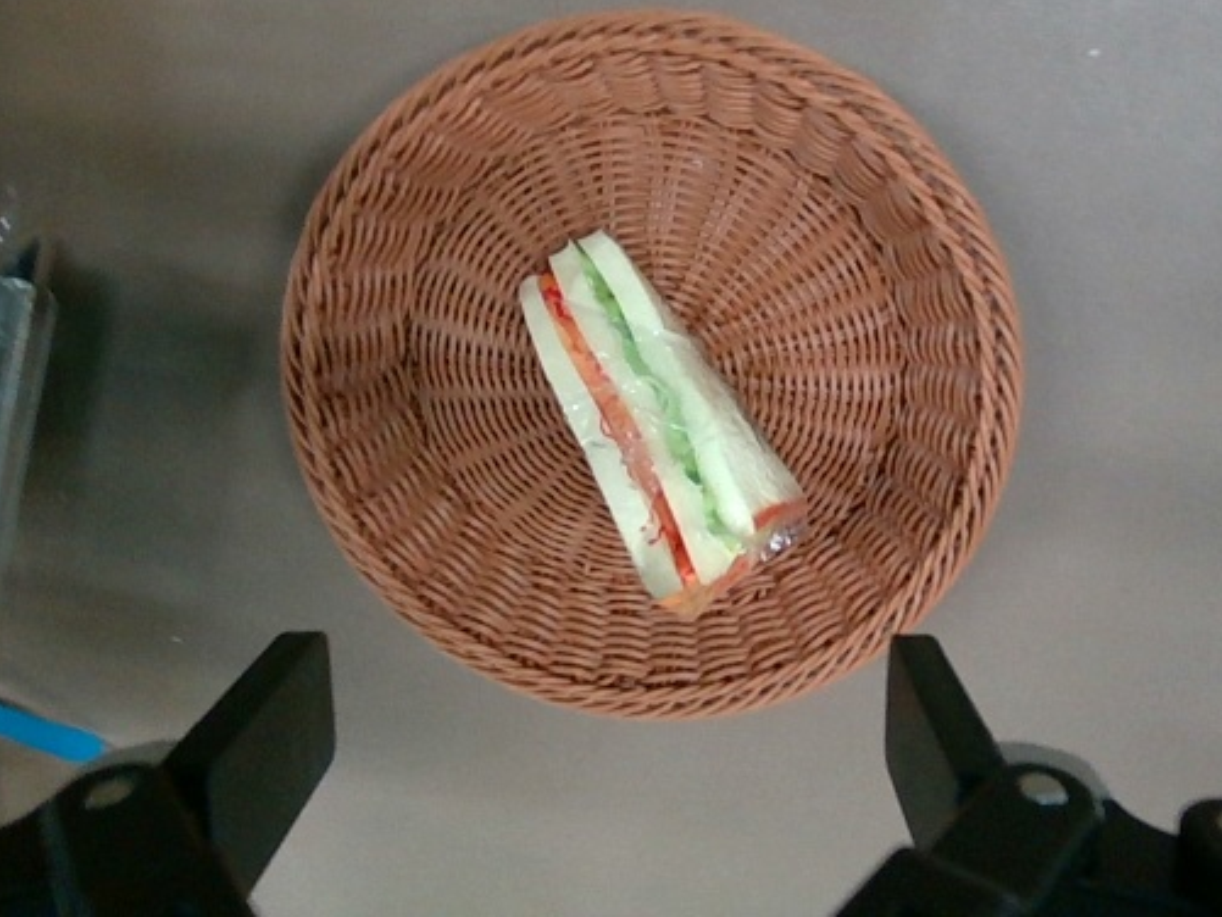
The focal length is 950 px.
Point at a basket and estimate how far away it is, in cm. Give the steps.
Location: (437, 235)
Opposite edges: (284, 367), (1020, 367)
Span in the image = 1020 - 284 = 736 px
Actual span ≈ 29.0 cm
Depth = focal length × actual span / span in the image = 950 × 29.0 / 736 = 37.4 cm
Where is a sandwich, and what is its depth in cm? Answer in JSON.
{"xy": [657, 454], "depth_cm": 32.7}
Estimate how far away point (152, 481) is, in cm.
45.9
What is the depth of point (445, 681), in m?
0.479
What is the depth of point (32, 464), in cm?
46.1
